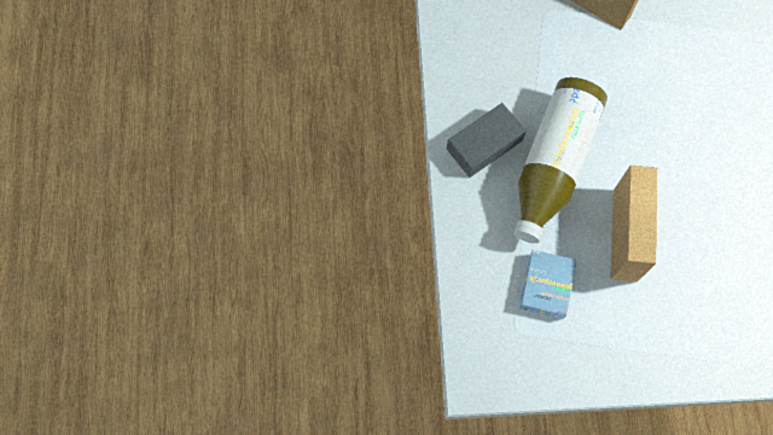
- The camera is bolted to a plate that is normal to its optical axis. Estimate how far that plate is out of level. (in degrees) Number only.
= 18
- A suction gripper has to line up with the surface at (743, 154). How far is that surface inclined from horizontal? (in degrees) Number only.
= 0
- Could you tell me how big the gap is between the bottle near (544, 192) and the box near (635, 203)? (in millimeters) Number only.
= 44
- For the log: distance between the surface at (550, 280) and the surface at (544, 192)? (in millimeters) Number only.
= 97
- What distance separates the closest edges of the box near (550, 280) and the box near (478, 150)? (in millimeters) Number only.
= 113
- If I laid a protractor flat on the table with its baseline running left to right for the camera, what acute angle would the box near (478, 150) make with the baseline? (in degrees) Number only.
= 36
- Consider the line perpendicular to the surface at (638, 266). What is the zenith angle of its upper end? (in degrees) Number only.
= 88
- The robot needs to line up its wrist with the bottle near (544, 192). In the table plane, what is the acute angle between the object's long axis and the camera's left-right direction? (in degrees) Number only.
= 68
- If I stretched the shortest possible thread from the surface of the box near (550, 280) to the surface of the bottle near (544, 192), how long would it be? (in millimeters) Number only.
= 7
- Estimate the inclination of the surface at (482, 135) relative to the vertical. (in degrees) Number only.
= 90
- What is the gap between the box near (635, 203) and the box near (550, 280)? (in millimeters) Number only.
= 42
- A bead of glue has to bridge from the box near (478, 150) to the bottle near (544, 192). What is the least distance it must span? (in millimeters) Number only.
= 12
